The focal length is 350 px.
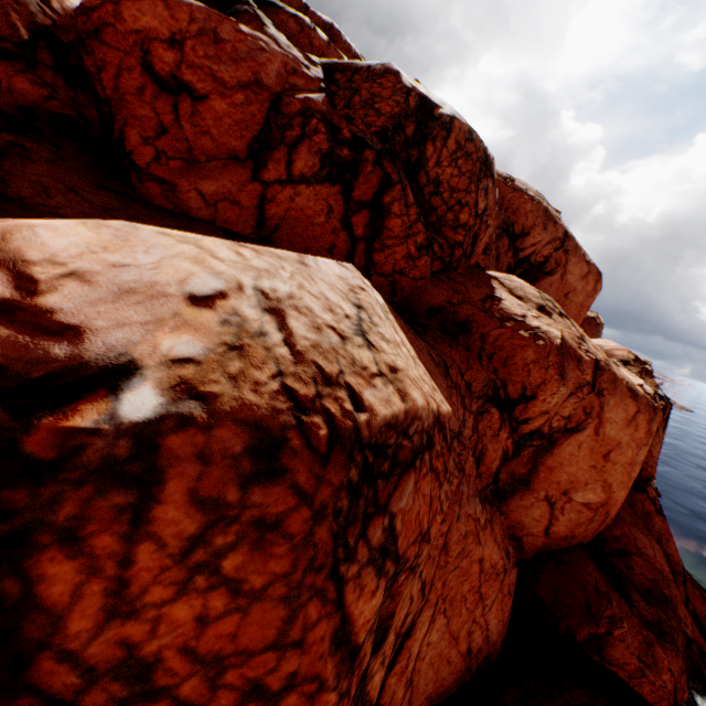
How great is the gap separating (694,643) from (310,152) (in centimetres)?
3072

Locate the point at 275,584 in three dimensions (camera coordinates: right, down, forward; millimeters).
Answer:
(-823, 2446, 3736)

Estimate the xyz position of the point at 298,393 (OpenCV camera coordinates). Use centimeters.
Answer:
(-63, 47, 410)

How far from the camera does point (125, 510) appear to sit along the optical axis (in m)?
3.20

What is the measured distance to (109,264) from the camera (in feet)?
14.1

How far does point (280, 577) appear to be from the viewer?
3.74m

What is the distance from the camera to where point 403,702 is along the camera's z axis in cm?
1018

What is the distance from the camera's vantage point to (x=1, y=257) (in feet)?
11.9

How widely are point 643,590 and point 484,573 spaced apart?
13222 mm

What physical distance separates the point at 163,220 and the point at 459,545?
12465 mm

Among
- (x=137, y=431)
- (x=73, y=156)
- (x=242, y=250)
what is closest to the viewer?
(x=137, y=431)

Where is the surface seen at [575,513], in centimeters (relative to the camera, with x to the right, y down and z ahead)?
(1155, 834, 1834)

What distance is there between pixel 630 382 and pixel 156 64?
24.4m

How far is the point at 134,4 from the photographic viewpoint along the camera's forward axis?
9.23 metres

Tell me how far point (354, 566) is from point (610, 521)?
2304 centimetres

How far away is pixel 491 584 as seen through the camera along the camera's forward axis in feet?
40.2

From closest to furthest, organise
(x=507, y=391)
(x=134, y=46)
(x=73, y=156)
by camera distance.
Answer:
(x=134, y=46) → (x=73, y=156) → (x=507, y=391)

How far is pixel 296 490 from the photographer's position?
3688 millimetres

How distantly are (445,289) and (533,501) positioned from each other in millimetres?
11661

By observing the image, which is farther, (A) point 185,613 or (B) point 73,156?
(B) point 73,156

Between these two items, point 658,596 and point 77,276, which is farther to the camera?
point 658,596

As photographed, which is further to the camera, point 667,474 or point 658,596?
point 667,474

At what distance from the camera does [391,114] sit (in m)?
12.5
